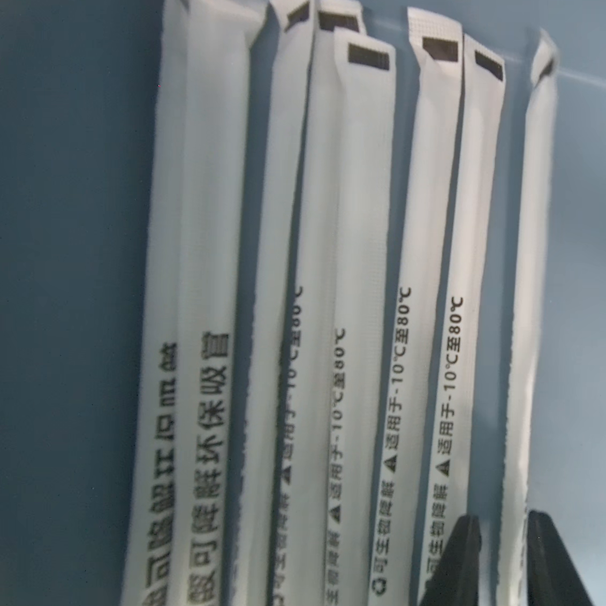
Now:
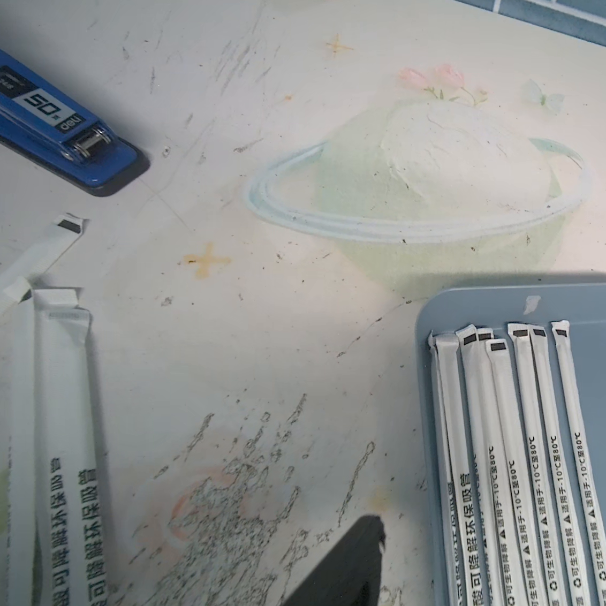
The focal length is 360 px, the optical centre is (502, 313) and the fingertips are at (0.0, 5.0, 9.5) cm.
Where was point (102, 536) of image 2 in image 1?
out of view
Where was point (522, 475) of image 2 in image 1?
[361, 364]
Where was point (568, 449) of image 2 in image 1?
[493, 335]
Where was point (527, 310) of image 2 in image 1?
out of view
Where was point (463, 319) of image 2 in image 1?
out of view
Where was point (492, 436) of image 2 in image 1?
[307, 264]
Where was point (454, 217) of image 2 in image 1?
out of view
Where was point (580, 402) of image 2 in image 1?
[546, 250]
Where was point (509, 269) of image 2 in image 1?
out of view
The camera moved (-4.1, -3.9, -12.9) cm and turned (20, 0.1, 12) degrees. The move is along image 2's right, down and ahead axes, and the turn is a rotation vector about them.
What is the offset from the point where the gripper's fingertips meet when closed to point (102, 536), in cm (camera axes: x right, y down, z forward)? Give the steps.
Match in image 1: out of view, so can't triangulate
Depth ~ 15.8 cm
Right of the camera ~ -17.7 cm
Down from the camera ~ 9.1 cm
From the fingertips = (right, down, depth) - fingertips = (-17.7, 9.1, 15.8) - (0.0, 5.0, 9.5) = (-17.7, 4.1, 6.3) cm
Would closing now pinch that exact spot? no
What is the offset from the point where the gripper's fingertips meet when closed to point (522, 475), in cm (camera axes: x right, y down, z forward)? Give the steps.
Match in image 1: (361, 364)
Lens distortion: small
With the camera's turn undone = (361, 364) rotated by (-20, -0.1, -12) degrees = (371, 539)
Disparity in x = 371 - 522 = -151 px
Pixels from centre = 371 - 502 = -131 px
Depth = (focal length * move right - pixels from centre * move ahead) / disparity = (360 * (-4.1) - (-131) * (-12.9)) / (-151) = (-1476 - 1689.9) / (-151) = -3165.9 / (-151) = 21.0 cm
Right of the camera ~ 1.2 cm
Down from the camera ~ 8.8 cm
From the fingertips = (right, down, depth) - fingertips = (1.2, 8.8, 21.0) - (0.0, 5.0, 9.5) = (1.2, 3.8, 11.5) cm
Would closing now pinch that exact spot? no
